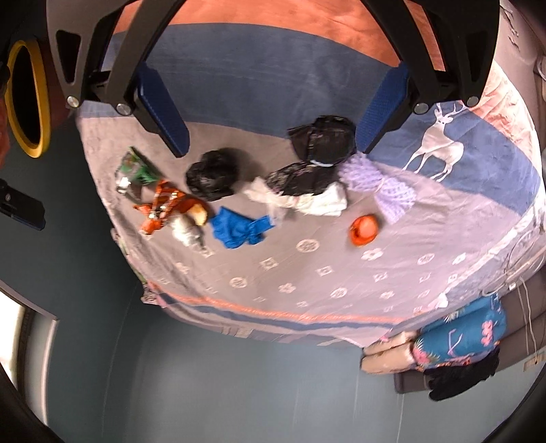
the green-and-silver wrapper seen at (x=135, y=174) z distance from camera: 27.9 centimeters
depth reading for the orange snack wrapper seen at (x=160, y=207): 32.6 centimeters
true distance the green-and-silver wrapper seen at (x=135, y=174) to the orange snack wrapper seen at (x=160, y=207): 7.4 centimeters
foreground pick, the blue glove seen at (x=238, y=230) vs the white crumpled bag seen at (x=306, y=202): the white crumpled bag
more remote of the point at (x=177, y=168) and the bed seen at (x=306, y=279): the bed seen at (x=306, y=279)
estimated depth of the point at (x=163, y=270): 53.2 centimeters
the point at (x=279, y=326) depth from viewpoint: 76.0 centimeters
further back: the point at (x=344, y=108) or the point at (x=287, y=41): the point at (x=344, y=108)
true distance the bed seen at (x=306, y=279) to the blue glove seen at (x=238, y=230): 25.0 centimeters
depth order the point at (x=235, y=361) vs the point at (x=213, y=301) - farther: the point at (x=235, y=361)
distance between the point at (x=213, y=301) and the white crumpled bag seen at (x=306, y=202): 57.8 centimeters
